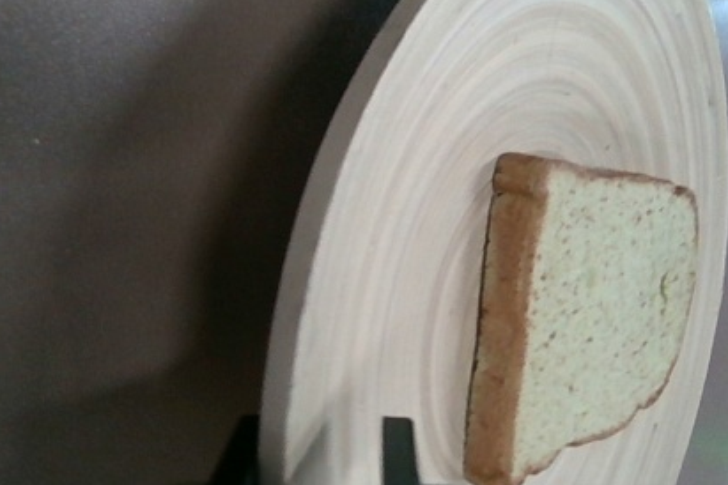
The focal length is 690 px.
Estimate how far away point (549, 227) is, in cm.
22.9
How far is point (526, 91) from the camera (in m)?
0.23
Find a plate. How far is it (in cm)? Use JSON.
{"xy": [578, 57], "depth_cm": 24.7}
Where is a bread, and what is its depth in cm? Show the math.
Pixel: (596, 305)
Edges: (568, 447), (600, 169)
Size in the image = √((600 - 568)² + (447 - 169)²) = 280 px
True size ≈ 10.6 cm
Distance from the camera = focal length × true size / size in the image = 690 × 10.6 / 280 = 26.1 cm
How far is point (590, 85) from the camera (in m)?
0.26
